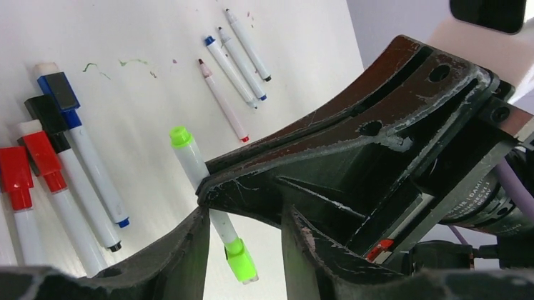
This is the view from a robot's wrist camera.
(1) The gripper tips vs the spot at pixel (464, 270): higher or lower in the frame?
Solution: In the frame, the gripper tips appear higher than the spot at pixel (464, 270).
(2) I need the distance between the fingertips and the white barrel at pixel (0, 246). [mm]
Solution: The gap is 127 mm.
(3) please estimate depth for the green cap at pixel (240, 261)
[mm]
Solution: 172 mm.
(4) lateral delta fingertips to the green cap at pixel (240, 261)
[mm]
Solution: It's 3 mm to the left.
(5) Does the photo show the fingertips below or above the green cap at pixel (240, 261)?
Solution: The fingertips appear above the green cap at pixel (240, 261) in the photo.
